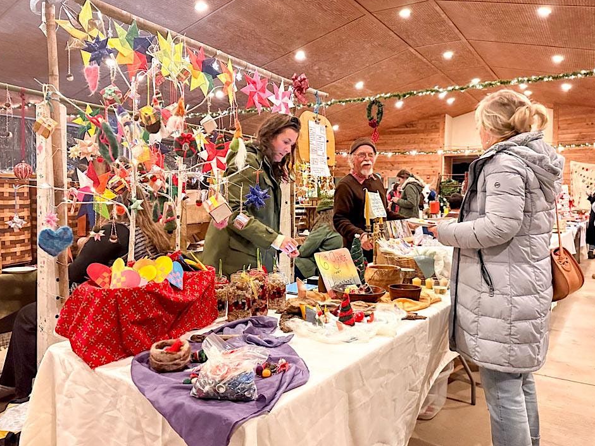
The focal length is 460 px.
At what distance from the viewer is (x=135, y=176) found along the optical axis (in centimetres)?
138

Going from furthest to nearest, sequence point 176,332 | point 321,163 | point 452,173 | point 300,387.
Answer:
point 452,173 > point 321,163 > point 176,332 > point 300,387

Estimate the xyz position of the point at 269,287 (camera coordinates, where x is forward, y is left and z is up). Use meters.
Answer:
(1.68, 0.10, -0.24)

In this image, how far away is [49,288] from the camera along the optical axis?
1.64m

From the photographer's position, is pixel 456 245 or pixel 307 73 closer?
pixel 456 245

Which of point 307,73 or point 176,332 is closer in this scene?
point 176,332

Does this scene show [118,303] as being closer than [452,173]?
Yes

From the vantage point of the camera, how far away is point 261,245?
187cm

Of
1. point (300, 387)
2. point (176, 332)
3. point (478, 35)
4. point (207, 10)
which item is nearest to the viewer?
point (300, 387)

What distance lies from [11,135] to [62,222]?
4.03 m

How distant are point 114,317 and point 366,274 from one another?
1178 mm

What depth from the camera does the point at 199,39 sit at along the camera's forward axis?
19.0ft

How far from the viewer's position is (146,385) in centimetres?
108

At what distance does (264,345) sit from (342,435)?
12.5 inches

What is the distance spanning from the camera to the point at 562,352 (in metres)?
3.63

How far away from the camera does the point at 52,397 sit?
135cm

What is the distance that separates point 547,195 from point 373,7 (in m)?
5.03

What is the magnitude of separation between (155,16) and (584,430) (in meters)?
5.22

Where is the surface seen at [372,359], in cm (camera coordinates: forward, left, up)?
(134, -22, -40)

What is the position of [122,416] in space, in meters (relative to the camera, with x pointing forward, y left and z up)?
(1.16, 0.44, -0.49)

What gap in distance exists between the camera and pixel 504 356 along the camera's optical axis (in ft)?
5.27

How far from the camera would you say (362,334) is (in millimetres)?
1425

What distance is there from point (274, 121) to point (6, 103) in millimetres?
2205
